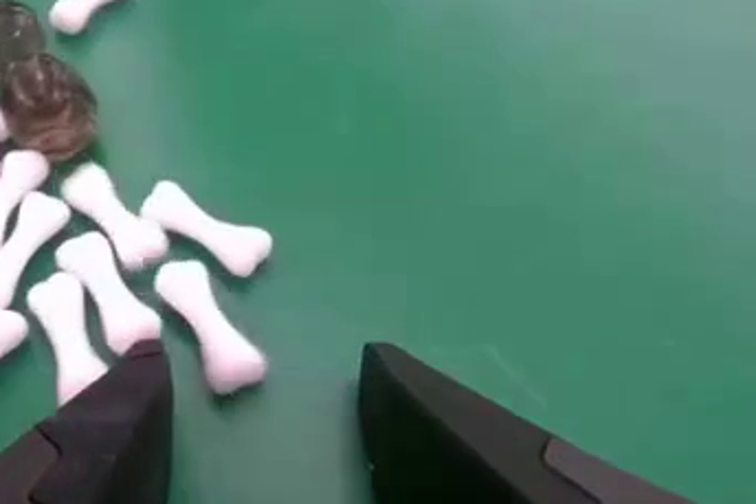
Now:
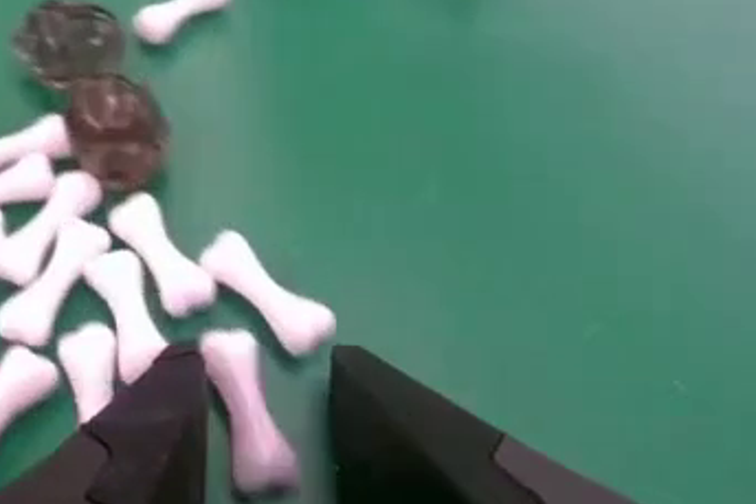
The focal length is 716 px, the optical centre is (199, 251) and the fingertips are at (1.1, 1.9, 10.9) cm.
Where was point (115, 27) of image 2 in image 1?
[33, 19]
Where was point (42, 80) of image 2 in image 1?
out of view
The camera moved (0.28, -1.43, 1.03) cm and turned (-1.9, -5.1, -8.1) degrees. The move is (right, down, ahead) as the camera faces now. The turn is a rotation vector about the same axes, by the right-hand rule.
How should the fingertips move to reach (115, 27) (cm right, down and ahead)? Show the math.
Same point in image 1: (33, 19)
Lens distortion: small
With the camera's turn undone = (33, 19) rotated by (1.9, 5.1, 8.1) degrees = (133, -21)
Shift in y = -21 − 27 = -48 px
Pixels from centre = -21 − 251 = -272 px
Depth = (focal length × move down − pixels from centre × move ahead) ÷ shift = (716 × (-1.43) − (-272) × 1.03) ÷ (-48) = (-1023.88 − (-280.16)) ÷ (-48) = -743.72 ÷ (-48) = 15.5 cm
Right of the camera = (x − centre x) × depth ÷ focal length = (115 − 199) × 15.5 ÷ 716 = -1.8 cm
Down from the camera = (y − centre y) × depth ÷ focal length = (27 − 251) × 15.5 ÷ 716 = -4.8 cm
Offset = (right, down, depth) − fingertips = (-1.8, -4.8, 15.5) − (1.1, 1.9, 10.9) = (-2.9, -6.7, 4.6) cm
Would closing now pinch that exact spot? no
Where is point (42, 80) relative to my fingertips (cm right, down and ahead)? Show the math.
Same point in image 1: out of view, so can't triangulate
Estimated depth ≈ 15.2 cm
Right of the camera = (x − centre x) × depth ÷ focal length = (42 − 199) × 15.2 ÷ 716 = -3.3 cm
Down from the camera = (y − centre y) × depth ÷ focal length = (80 − 251) × 15.2 ÷ 716 = -3.6 cm
Offset = (right, down, depth) − fingertips = (-3.3, -3.6, 15.2) − (1.1, 1.9, 10.9) = (-4.4, -5.5, 4.3) cm
Would closing now pinch that exact spot? no
